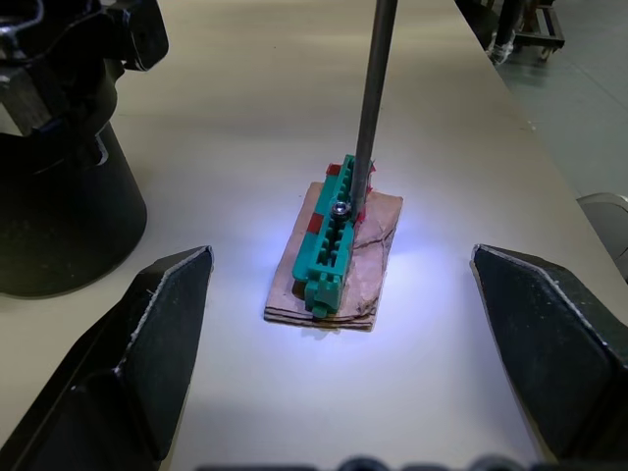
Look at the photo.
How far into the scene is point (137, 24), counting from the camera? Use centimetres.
The range from the camera to point (137, 24) is 7 cm.

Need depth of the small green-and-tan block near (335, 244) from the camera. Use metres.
The distance from the camera to the small green-and-tan block near (335, 244) is 0.10 m.

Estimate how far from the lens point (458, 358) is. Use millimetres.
From the lens, point (458, 358) is about 92 mm away.

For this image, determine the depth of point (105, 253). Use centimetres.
The z-distance from the camera to point (105, 253) is 10 cm.

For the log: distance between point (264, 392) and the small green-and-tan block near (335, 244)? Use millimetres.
In the real scene, point (264, 392) and the small green-and-tan block near (335, 244) are separated by 38 mm, point to point.

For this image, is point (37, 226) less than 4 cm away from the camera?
no

